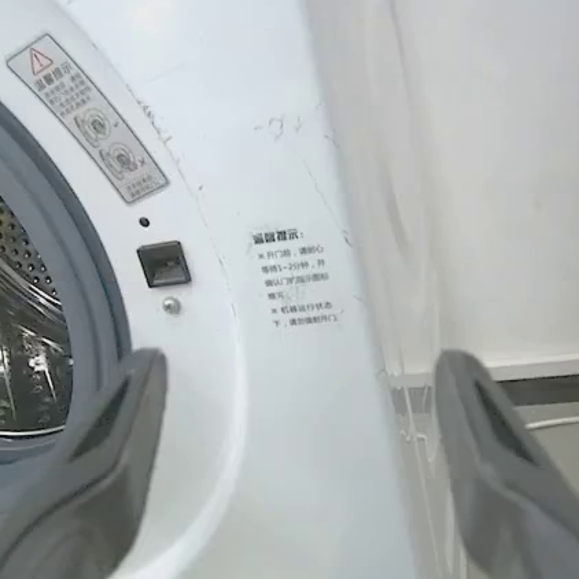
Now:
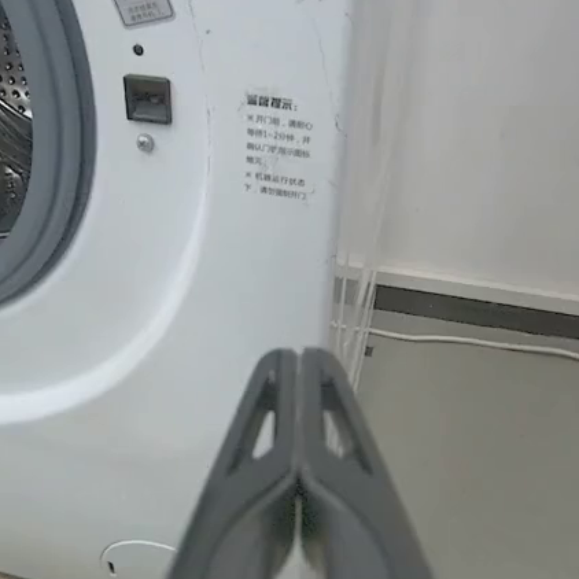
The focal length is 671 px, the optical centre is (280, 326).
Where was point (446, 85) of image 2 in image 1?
[466, 177]
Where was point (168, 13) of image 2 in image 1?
[162, 182]
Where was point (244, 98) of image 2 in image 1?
[250, 239]
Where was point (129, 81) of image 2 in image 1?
[143, 252]
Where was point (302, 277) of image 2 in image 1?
[356, 398]
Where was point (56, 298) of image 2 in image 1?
hidden
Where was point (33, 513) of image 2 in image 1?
out of view
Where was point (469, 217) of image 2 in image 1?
[529, 295]
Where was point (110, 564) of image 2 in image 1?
out of view
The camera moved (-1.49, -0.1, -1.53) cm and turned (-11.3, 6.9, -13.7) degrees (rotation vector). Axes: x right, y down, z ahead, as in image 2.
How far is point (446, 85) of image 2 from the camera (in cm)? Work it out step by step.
Match in image 1: (466, 177)
Lens distortion: small
With the camera's turn undone = (466, 177) rotated by (11.3, -6.9, 13.7) degrees = (437, 79)
Disparity in x = 437 - 446 = -9 px, too small to triangulate
Depth: about 77.3 cm
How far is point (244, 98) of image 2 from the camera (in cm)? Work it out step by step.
Match in image 1: (250, 239)
Lens distortion: small
With the camera's turn undone = (250, 239) rotated by (11.3, -6.9, 13.7) degrees = (205, 83)
Disparity in x = 205 - 244 = -39 px
Pixels from centre = 205 - 280 = -75 px
Depth = (focal length * move right - pixels from centre * move ahead) / disparity = (671 * (-1.49) - (-75) * (-1.53)) / (-39) = (-999.79 - 114.75) / (-39) = -1114.54 / (-39) = 28.6 cm
